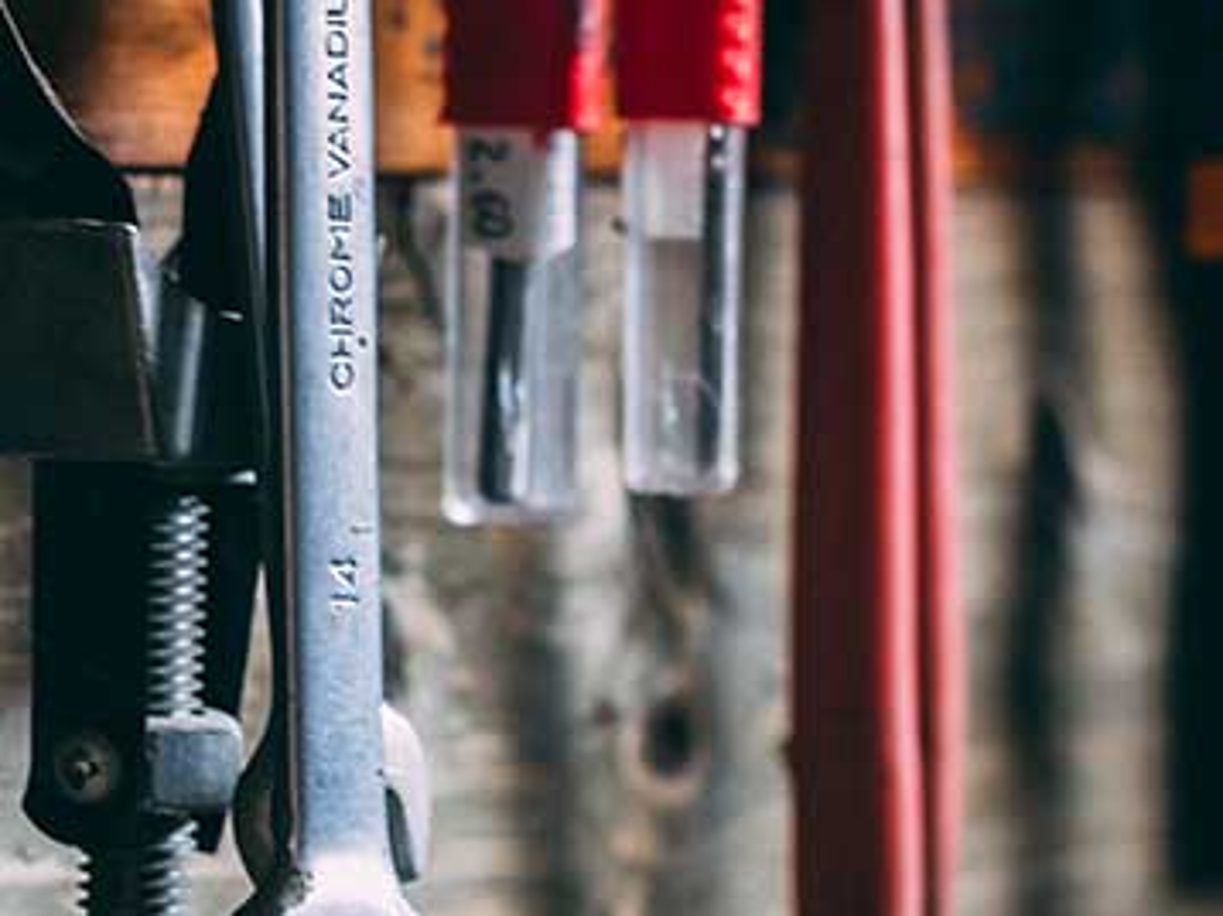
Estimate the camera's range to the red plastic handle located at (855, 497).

about 66.6cm

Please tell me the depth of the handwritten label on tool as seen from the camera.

about 63.1cm

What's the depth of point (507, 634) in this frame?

about 69.1cm

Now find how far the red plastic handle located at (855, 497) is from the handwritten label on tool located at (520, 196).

about 6.9cm

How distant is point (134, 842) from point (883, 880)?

about 12.7cm

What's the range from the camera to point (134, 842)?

about 58.4cm

